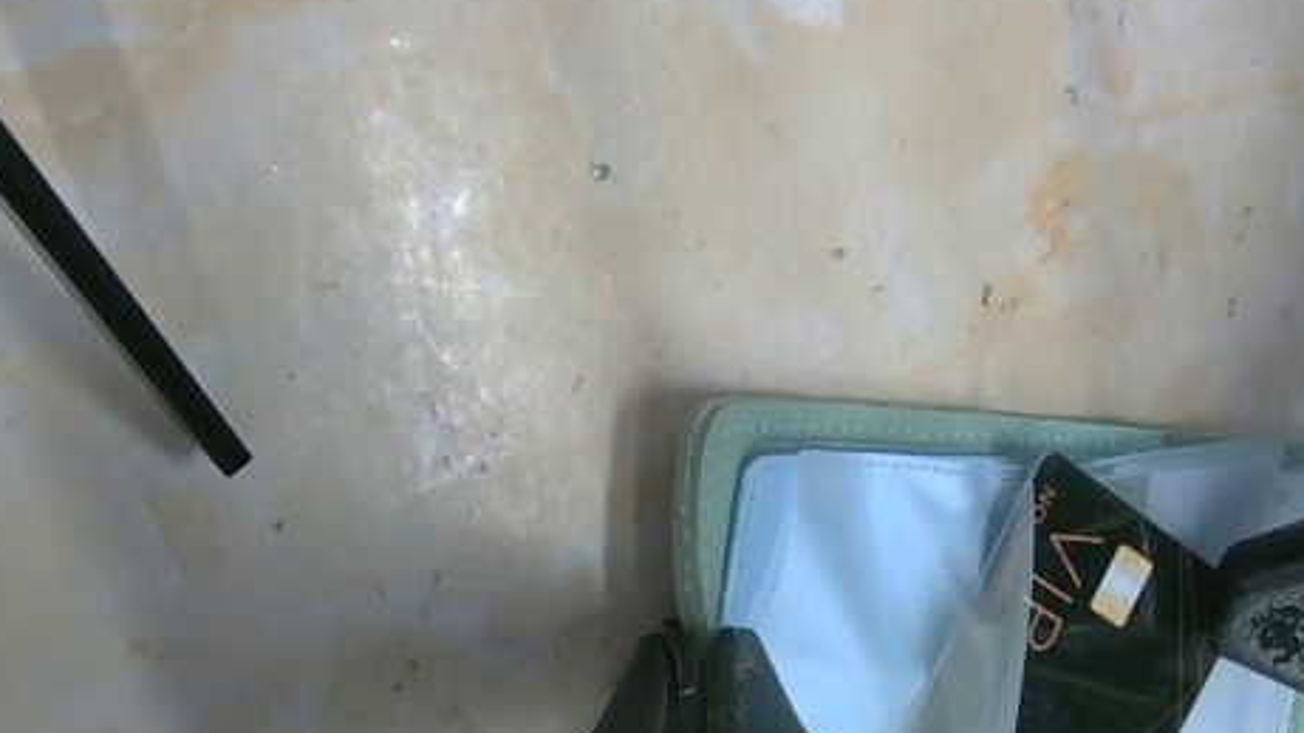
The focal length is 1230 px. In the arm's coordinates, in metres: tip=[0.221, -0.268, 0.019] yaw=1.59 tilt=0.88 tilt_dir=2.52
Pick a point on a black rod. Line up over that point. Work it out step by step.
Black rod: at (97, 290)
Going straight down, the gripper lands at: (674, 646)
Error right in the image ~ -0.066 m
Error up in the image ~ 0.045 m
Image right, in the arm's axes = (cos(yaw), sin(yaw)) = (cos(1.59), sin(1.59)) = (-0.019, 1.000)
Image up, in the arm's axes = (-sin(yaw), cos(yaw)) = (-1.000, -0.019)
Move = error right * image right + error up * image up = -0.066 * (-0.019, 1.000) + 0.045 * (-1.000, -0.019) = (-0.044, -0.067) m
Target = tip + move = (0.221, -0.268) + (-0.044, -0.067) = (0.177, -0.335) m
Distance to move = sqrt((-0.044)**2 + (-0.067)**2) = 0.080 m
Lined up before the move (within 0.02 m)? 0.080 >= 0.02, so no
